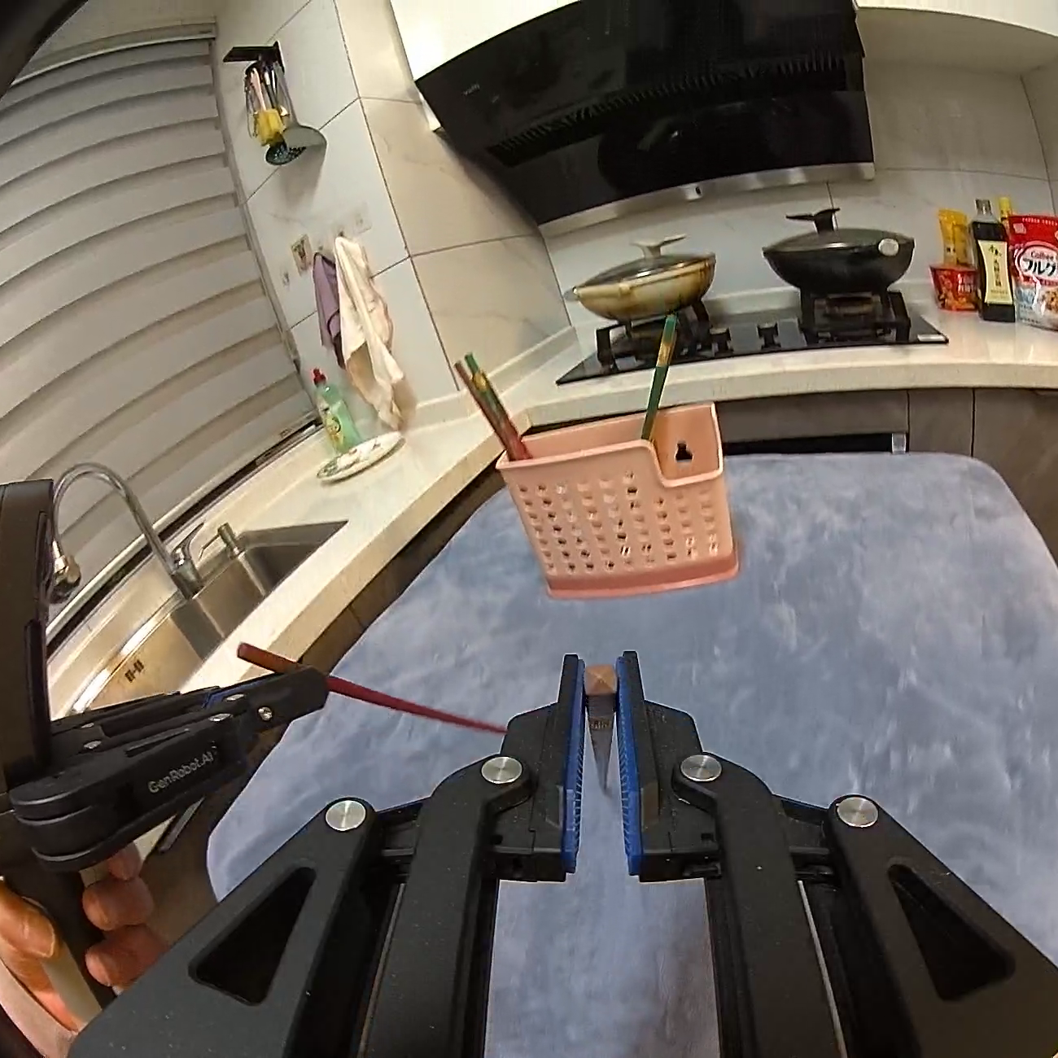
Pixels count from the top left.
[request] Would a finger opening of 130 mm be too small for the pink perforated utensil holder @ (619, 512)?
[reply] yes
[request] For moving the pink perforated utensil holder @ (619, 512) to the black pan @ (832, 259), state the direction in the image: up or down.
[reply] up
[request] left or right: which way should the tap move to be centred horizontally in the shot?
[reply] right
